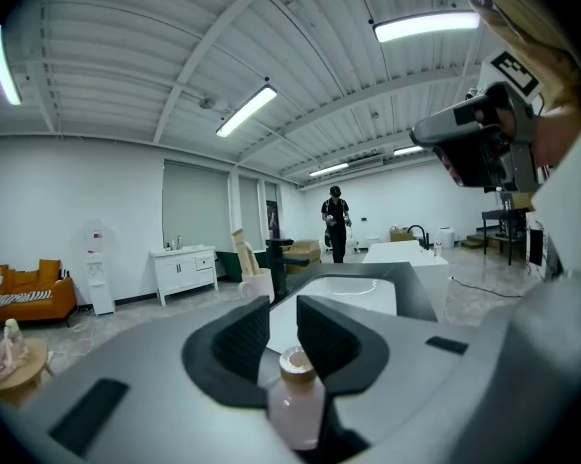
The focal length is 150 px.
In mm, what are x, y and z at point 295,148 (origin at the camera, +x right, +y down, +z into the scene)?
(132, -1952, 3229)

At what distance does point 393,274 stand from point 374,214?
181.50 inches

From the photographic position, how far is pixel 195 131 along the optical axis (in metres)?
2.046

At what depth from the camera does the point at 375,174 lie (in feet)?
14.054

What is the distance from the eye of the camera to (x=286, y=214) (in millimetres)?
4682

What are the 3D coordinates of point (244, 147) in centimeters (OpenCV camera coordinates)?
(-100.1, -186.2, 294.0)

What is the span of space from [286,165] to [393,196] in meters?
3.401

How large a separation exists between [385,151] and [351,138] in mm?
1364

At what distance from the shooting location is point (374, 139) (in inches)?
115.95

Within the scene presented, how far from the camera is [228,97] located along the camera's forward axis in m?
1.532

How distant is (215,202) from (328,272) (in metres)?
3.151

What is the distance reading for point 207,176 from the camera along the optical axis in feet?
9.583

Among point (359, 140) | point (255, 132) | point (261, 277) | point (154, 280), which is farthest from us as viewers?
point (359, 140)

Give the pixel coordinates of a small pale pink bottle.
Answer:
(296, 409)

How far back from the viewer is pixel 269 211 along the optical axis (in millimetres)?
4501

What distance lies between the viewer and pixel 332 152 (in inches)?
140.54

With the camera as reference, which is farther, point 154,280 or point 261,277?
point 154,280

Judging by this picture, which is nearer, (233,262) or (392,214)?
(233,262)
